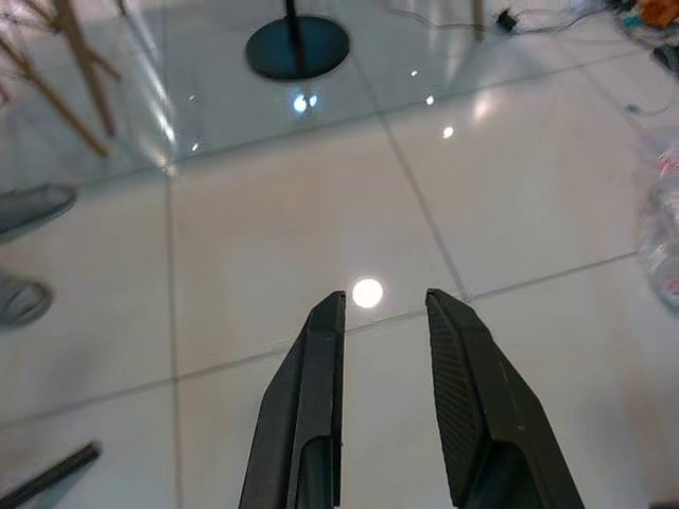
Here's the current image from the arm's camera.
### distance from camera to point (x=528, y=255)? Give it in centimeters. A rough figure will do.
~86 centimeters

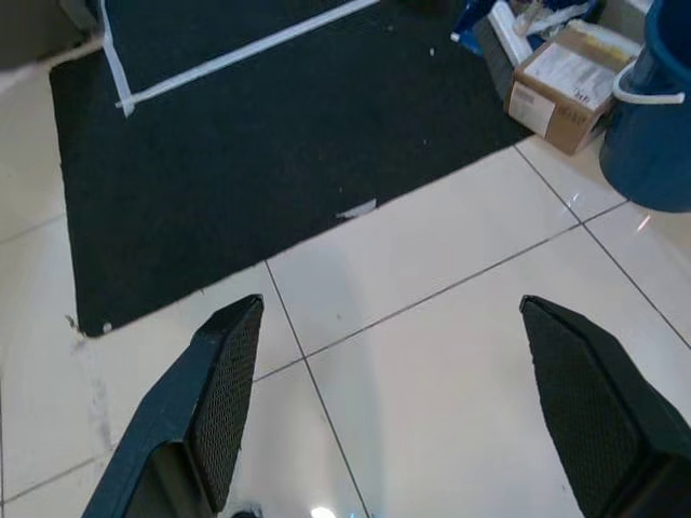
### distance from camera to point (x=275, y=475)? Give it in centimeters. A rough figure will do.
~66 centimeters

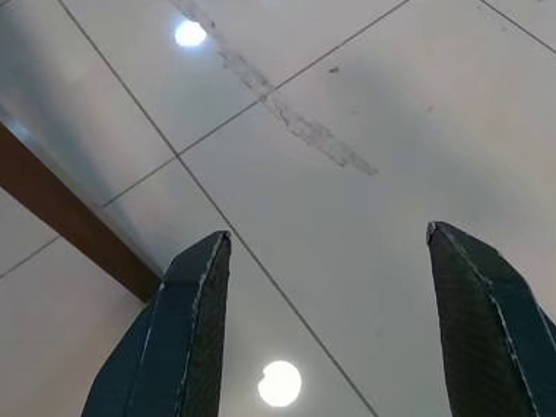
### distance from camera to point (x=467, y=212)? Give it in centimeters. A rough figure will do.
~80 centimeters

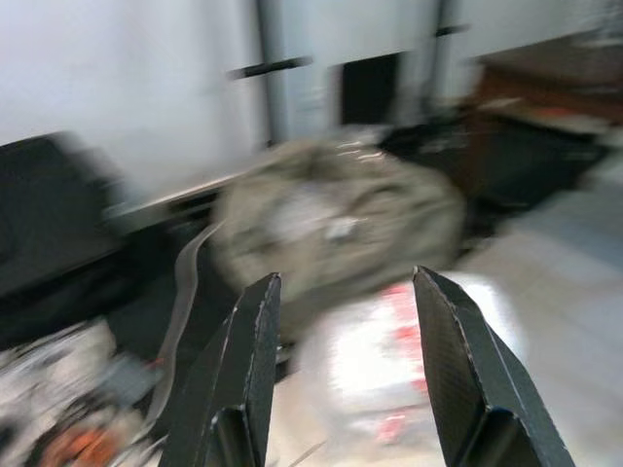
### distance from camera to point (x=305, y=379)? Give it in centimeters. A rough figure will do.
~89 centimeters

